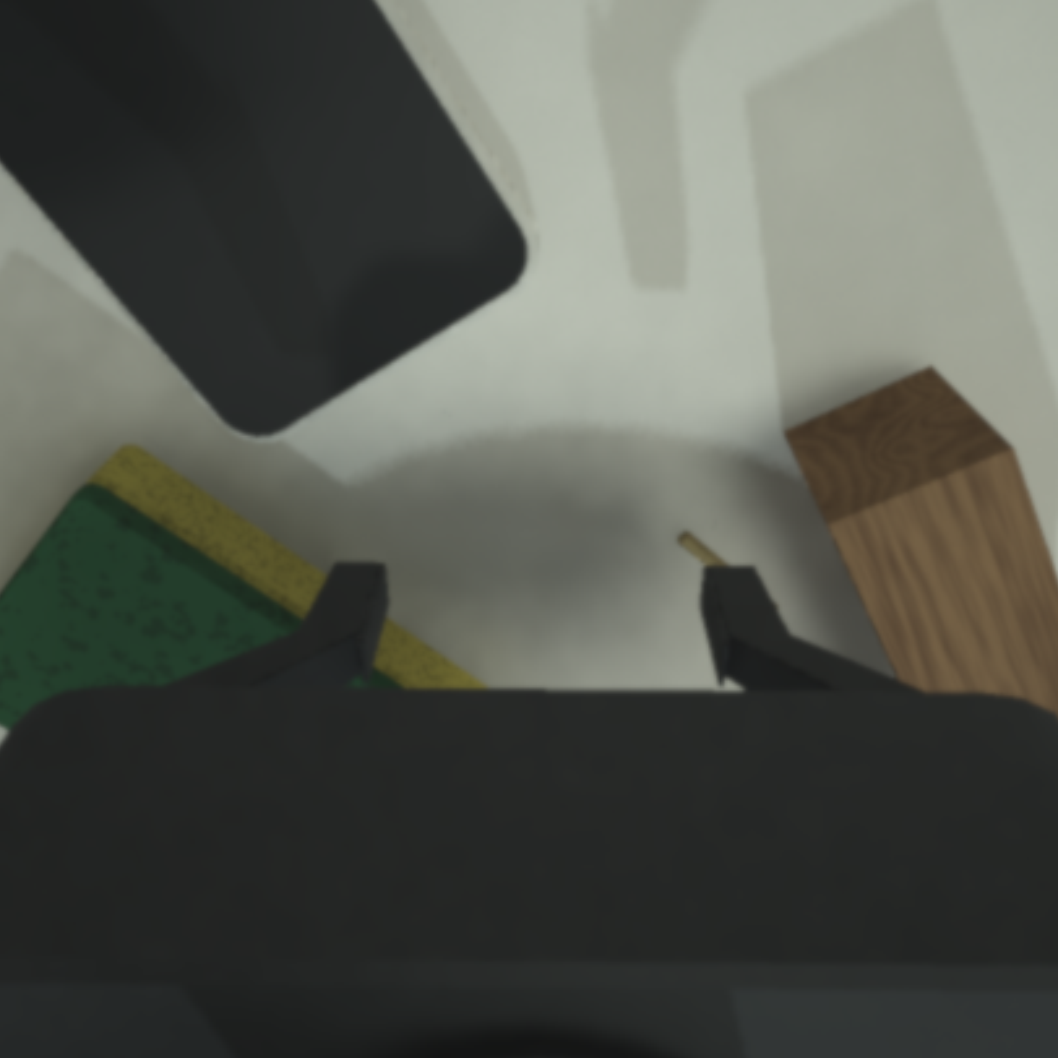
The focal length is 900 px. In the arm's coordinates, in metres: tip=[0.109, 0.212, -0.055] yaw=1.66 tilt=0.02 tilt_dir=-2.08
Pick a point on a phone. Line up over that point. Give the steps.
Phone: pixel (165, 48)
Where the gripper would land: (547, 501)
Error right in the picture ≈ -0.065 m
Error up in the picture ≈ 0.091 m
Picture right, in the arm's axes = (cos(yaw), sin(yaw)) = (cos(1.66), sin(1.66)) = (-0.089, 0.996)
Picture up, in the arm's axes = (-sin(yaw), cos(yaw)) = (-0.996, -0.089)
Move = error right * picture right + error up * picture up = -0.065 * (-0.089, 0.996) + 0.091 * (-0.996, -0.089) = (-0.085, -0.073) m
Target = tip + move = (0.109, 0.212) + (-0.085, -0.073) = (0.024, 0.139) m
Length of the move = sqrt((-0.085)^2 + (-0.073)^2) = 0.112 m
Already lined up (within 0.02 m)? 0.112 >= 0.02, so no
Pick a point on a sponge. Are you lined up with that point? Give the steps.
Sponge: pixel (149, 598)
Where the gripper would land: (547, 501)
Error right in the picture ≈ -0.080 m
Error up in the picture ≈ -0.010 m
Picture right, in the arm's axes = (cos(yaw), sin(yaw)) = (cos(1.66), sin(1.66)) = (-0.089, 0.996)
Picture up, in the arm's axes = (-sin(yaw), cos(yaw)) = (-0.996, -0.089)
Move = error right * picture right + error up * picture up = -0.080 * (-0.089, 0.996) + (-0.010) * (-0.996, -0.089) = (0.017, -0.079) m
Target = tip + move = (0.109, 0.212) + (0.017, -0.079) = (0.126, 0.133) m
Length of the move = sqrt(0.017^2 + (-0.079)^2) = 0.081 m
Lined up (within 0.02 m)? 0.081 >= 0.02, so no
